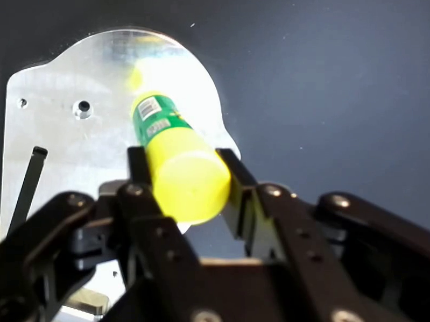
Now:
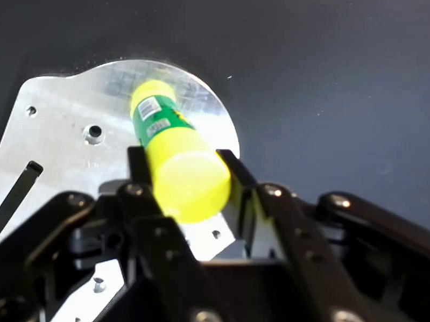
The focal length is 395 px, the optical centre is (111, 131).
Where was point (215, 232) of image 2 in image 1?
hidden
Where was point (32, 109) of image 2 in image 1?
[22, 101]
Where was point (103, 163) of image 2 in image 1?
[98, 132]
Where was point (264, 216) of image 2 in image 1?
on the gripper
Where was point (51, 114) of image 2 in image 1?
[40, 100]
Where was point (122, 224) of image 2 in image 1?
on the gripper
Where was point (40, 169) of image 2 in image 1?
[45, 151]
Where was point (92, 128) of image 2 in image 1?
[80, 104]
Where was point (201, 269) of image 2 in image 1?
on the gripper
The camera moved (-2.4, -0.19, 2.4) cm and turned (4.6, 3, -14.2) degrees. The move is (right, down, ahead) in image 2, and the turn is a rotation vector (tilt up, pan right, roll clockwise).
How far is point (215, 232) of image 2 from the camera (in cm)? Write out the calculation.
Same point in image 1: hidden, so can't triangulate
Depth by eye ~ 30.1 cm
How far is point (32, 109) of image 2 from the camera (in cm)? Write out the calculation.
Same point in image 1: (22, 101)
Lens distortion: small
Without the rotation = (22, 101) rotated by (-4.6, -3, 14.2) degrees = (7, 109)
Disparity in x = 7 - 32 = -25 px
Pixels from centre = 7 - 111 = -104 px
Depth = (focal length * move right - pixels from centre * move ahead) / disparity = (395 * (-2.4) - (-104) * 2.4) / (-25) = (-948 - (-249.6)) / (-25) = -698.4 / (-25) = 27.9 cm
